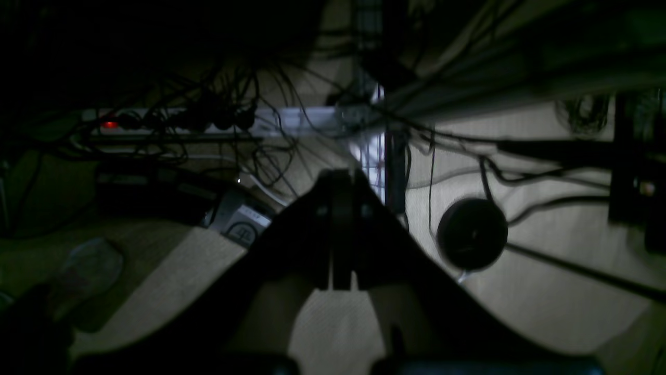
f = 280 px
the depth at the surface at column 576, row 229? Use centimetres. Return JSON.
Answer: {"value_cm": 63.5}
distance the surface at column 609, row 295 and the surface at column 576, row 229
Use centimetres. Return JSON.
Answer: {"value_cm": 21.5}
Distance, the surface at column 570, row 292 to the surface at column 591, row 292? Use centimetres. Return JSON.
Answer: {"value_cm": 6.3}
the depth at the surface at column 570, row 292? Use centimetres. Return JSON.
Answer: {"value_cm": 66.0}
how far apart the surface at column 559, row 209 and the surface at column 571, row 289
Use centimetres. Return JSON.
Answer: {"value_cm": 20.6}
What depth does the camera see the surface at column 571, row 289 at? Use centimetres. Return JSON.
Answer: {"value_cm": 65.9}
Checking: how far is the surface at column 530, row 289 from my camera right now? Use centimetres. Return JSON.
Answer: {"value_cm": 63.9}
